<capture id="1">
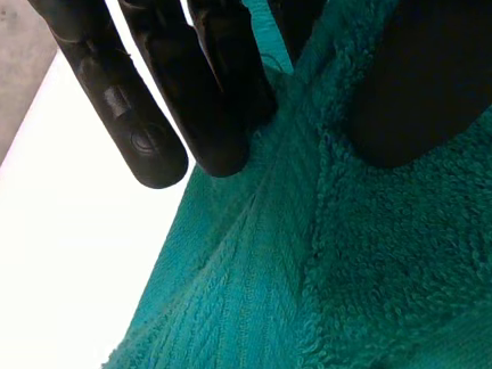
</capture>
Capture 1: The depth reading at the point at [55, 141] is 51cm.
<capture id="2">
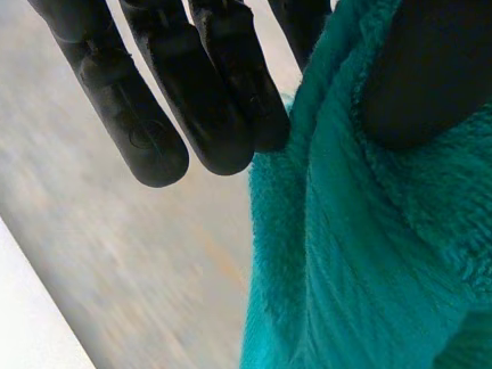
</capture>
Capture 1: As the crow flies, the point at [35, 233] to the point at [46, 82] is 26cm.
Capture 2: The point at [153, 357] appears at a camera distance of 61cm.
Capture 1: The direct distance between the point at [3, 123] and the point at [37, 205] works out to 19cm.
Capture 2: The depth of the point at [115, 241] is 67cm.
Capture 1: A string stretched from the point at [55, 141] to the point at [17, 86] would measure 15cm.
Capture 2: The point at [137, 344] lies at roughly 62cm from the camera.
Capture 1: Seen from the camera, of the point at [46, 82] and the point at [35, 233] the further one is the point at [46, 82].
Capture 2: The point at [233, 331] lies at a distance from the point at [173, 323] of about 8cm.
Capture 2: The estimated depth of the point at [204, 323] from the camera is 59cm.
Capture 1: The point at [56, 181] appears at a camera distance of 47cm.
